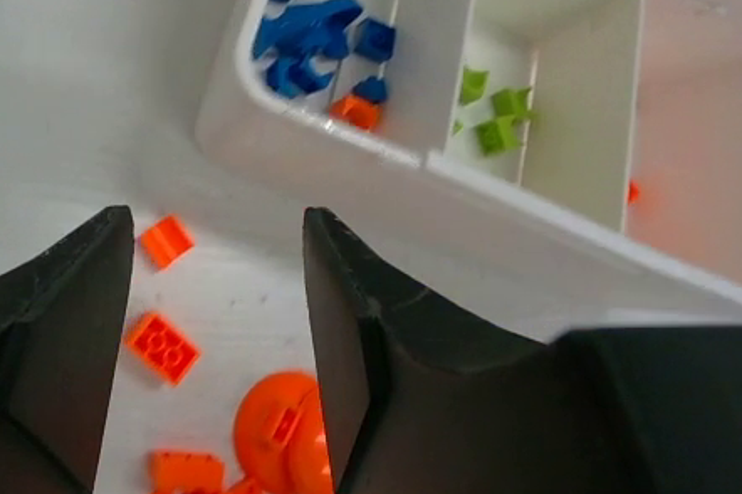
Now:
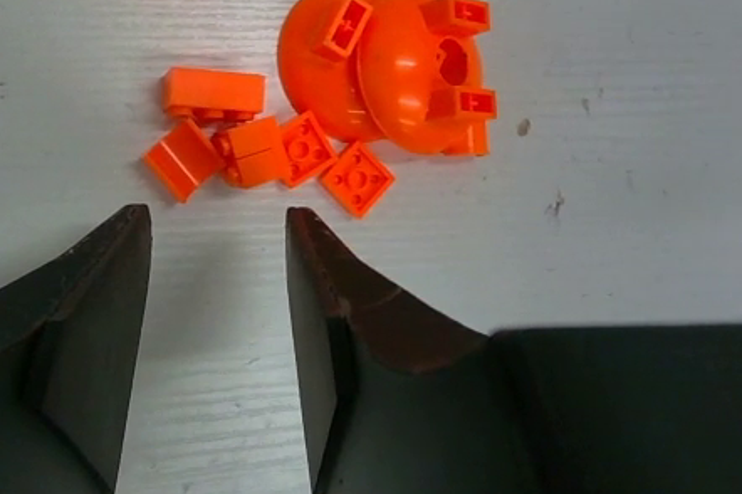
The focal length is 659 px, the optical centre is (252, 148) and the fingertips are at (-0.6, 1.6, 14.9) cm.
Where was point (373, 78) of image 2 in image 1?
[299, 463]
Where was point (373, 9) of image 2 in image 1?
[302, 411]
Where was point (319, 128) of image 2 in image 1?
[259, 489]
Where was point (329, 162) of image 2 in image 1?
out of view
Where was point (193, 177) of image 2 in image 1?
out of view
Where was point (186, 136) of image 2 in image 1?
out of view
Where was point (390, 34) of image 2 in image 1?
[312, 424]
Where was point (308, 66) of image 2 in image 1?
[254, 446]
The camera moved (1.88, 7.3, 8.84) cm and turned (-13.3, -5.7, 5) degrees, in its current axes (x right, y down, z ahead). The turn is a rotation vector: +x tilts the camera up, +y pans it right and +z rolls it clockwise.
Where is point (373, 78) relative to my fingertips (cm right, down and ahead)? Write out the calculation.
Same point in image 1: (299, 463)
Lens distortion: small
With the camera's turn undone = (299, 463) rotated by (13.3, 5.7, -5) degrees = (379, 286)
Shift in y = 286 - 78 = 208 px
Pixels from centre = 286 - 148 = 138 px
Depth = (focal length · move down - pixels from centre · move ahead) / shift = (659 · 7.3 - 138 · 8.84) / 208 = (4810.7 - 1219.92) / 208 = 3590.78 / 208 = 17.3 cm
Right of the camera = (x - centre x) · depth / focal length = (373 - 252) · 17.3 / 659 = 3.2 cm
Down from the camera = (y - centre y) · depth / focal length = (78 - 148) · 17.3 / 659 = -1.8 cm
Offset = (right, down, depth) - fingertips = (3.2, -1.8, 17.3) - (-0.6, 1.6, 14.9) = (3.8, -3.4, 2.4) cm
Is that point where the fingertips would close? no
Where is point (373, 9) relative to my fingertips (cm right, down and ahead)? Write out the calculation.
Same point in image 1: (302, 411)
Lens distortion: small
With the camera's turn undone = (302, 411) rotated by (13.3, 5.7, -5) degrees = (379, 241)
Shift in y = 241 - 9 = 232 px
Pixels from centre = 241 - 148 = 93 px
Depth = (focal length · move down - pixels from centre · move ahead) / shift = (659 · 7.3 - 93 · 8.84) / 232 = (4810.7 - 822.12) / 232 = 3988.58 / 232 = 17.2 cm
Right of the camera = (x - centre x) · depth / focal length = (373 - 252) · 17.2 / 659 = 3.2 cm
Down from the camera = (y - centre y) · depth / focal length = (9 - 148) · 17.2 / 659 = -3.6 cm
Offset = (right, down, depth) - fingertips = (3.2, -3.6, 17.2) - (-0.6, 1.6, 14.9) = (3.8, -5.2, 2.3) cm
Is that point where the fingertips would close? no
